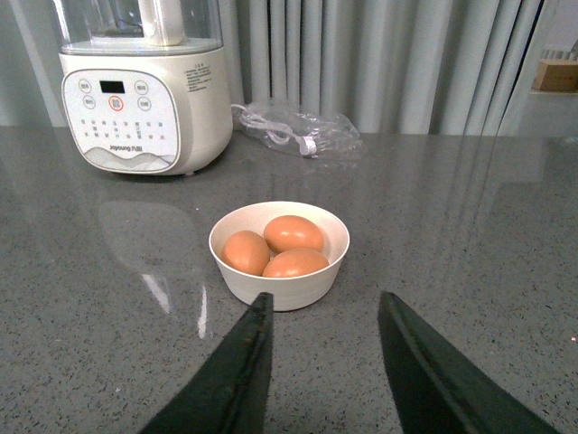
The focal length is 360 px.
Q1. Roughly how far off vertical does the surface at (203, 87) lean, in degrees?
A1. 2

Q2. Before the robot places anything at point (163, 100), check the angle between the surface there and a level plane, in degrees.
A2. 90

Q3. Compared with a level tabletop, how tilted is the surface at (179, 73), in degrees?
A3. 81

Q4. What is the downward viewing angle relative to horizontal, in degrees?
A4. 30

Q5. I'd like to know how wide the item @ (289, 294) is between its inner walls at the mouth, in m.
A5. 0.112

